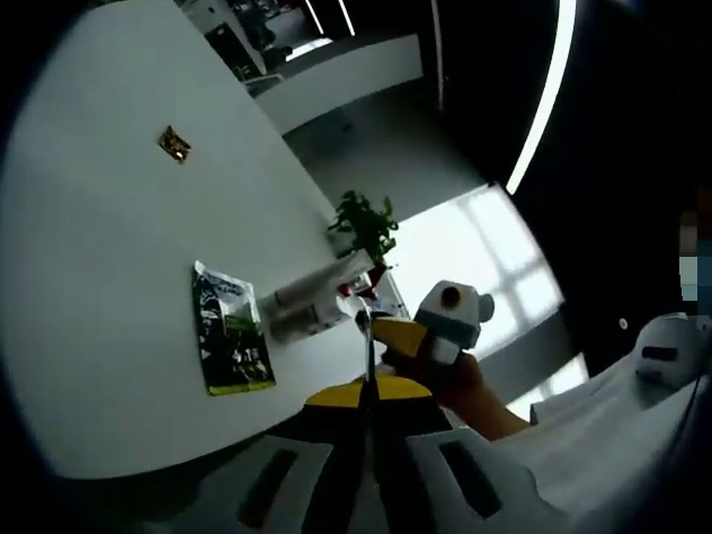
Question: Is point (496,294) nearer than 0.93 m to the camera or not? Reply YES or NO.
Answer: NO

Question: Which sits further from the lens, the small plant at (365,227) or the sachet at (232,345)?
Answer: small plant

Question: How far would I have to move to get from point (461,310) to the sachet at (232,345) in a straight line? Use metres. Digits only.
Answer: 0.27

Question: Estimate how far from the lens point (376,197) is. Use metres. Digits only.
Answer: 2.82

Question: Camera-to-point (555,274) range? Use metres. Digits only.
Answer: 2.04

